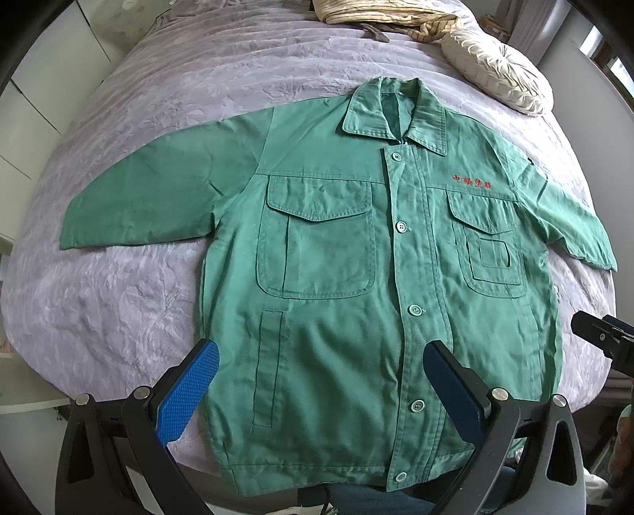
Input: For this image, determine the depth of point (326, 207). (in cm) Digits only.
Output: 29.8
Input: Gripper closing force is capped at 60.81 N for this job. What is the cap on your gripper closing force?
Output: 60.81 N
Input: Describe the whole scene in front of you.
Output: A green button-up work jacket with chest pockets and small red lettering is spread out on a bed with a pale purple cover. A round cream cushion and some yellowish fabric lie at the far side of the bed. Black gripper jaws, some with blue pads, reach in from the lower part of the view.
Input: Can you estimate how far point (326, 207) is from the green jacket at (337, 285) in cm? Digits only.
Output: 10.2
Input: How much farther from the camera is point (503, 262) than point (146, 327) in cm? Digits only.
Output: 6.9
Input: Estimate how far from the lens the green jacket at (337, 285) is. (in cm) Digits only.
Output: 26.2
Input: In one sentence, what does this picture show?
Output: A green short-sleeved-looking work jacket lies spread out on a light purple bedcover, with black and blue gripper jaws in the foreground.
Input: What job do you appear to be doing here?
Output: Probably folding a jacket
